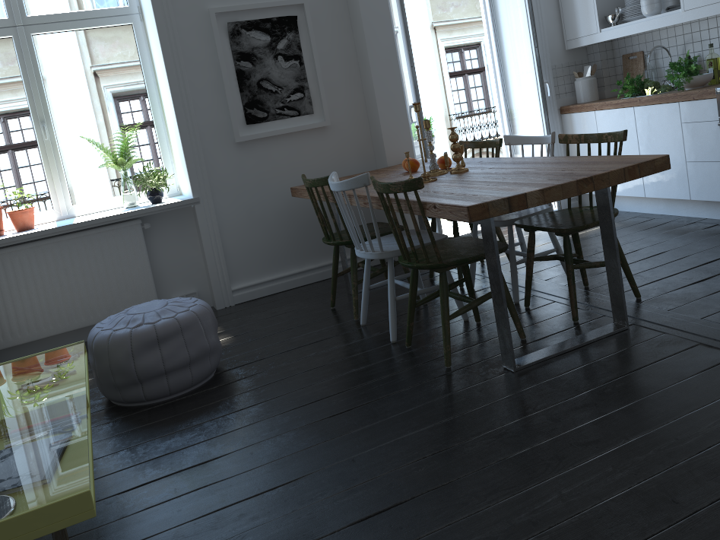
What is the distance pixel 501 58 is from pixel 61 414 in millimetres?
13142

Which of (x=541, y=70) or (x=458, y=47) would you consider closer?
(x=541, y=70)

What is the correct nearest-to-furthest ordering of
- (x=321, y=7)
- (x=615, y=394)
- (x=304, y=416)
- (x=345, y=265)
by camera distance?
(x=615, y=394)
(x=304, y=416)
(x=345, y=265)
(x=321, y=7)

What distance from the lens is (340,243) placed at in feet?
12.2

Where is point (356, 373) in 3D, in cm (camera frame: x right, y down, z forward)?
(-2, 45, 302)

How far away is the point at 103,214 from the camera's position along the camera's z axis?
4356mm

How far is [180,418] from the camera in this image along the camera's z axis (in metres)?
2.91

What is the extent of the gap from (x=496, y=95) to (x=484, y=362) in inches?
140

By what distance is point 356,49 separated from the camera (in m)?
4.67

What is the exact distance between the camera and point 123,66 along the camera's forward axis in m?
4.56

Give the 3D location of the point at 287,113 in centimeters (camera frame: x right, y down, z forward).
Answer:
(-50, -108, 456)

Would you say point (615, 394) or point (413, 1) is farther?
point (413, 1)

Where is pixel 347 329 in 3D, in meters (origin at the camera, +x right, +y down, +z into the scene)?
(-0.07, 0.31, 3.64)

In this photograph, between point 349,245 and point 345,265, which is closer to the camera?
point 349,245

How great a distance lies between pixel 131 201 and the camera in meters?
4.50

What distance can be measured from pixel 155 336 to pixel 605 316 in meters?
2.05

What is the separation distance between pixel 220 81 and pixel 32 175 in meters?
1.40

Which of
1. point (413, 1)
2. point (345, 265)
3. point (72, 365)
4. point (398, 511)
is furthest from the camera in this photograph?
point (413, 1)

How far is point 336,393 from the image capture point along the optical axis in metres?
2.85

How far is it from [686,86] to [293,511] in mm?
3910

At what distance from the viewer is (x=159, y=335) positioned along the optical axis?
306cm

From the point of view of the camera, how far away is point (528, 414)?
7.78ft

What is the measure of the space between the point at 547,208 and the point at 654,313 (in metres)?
0.82
